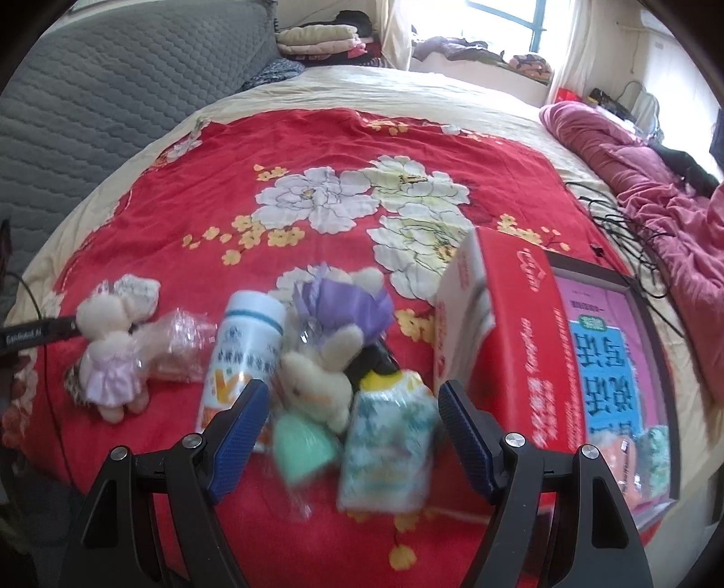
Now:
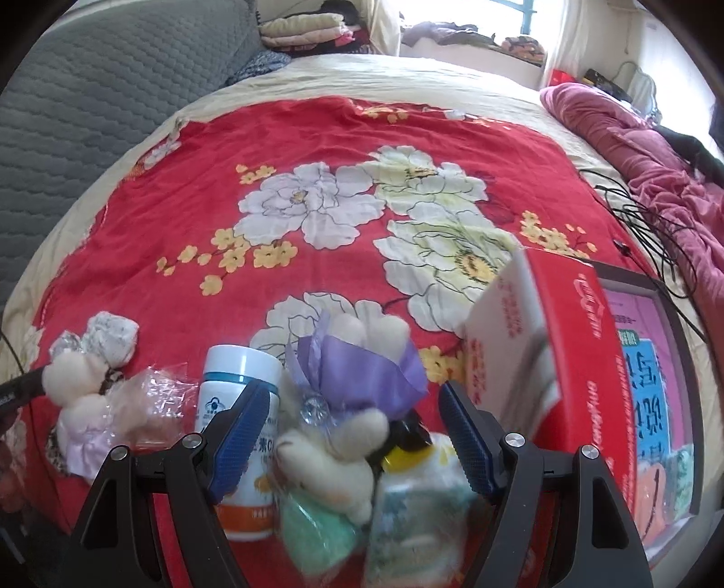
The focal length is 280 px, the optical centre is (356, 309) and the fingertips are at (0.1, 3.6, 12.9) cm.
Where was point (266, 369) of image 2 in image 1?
[276, 310]
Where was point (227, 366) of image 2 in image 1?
[244, 306]
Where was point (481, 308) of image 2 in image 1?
[445, 277]
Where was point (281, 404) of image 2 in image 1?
[286, 334]
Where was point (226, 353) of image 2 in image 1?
[244, 297]
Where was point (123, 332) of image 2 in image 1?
[147, 290]
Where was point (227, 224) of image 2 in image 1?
[246, 212]
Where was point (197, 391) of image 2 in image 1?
[216, 329]
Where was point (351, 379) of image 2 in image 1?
[339, 303]
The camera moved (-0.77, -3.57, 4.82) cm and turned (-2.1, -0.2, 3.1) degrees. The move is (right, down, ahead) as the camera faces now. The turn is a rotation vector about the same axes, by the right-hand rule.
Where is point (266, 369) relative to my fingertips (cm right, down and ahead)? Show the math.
In image 1: (276, 310)
Lens distortion: small
Without the rotation = (276, 310) rotated by (2.1, 0.2, -3.1) degrees = (277, 304)
Parallax in y = 304 - 369 = -65 px
Pixels from centre = 304 - 309 = -5 px
Depth = (focal length × move down - pixels from centre × move ahead) / parallax = (280 × (-3.57) - (-5) × 4.82) / (-65) = (-999.6 - (-24.1)) / (-65) = -975.5 / (-65) = 15.0 cm
Right of the camera ≈ -5.1 cm
Down from the camera ≈ 3.4 cm
From the fingertips = (right, down, depth) - fingertips = (-5.1, 3.4, 15.0) - (0.1, 3.6, 12.9) = (-5.2, -0.2, 2.1) cm
Would the fingertips close on that exact spot? no
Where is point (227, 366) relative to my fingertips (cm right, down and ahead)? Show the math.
In image 1: (244, 306)
Lens distortion: too large to triangulate
Estimated depth ≈ 13.8 cm
Right of the camera ≈ -7.0 cm
Down from the camera ≈ 3.1 cm
From the fingertips = (right, down, depth) - fingertips = (-7.0, 3.1, 13.8) - (0.1, 3.6, 12.9) = (-7.1, -0.5, 0.9) cm
Would the fingertips close on that exact spot? no
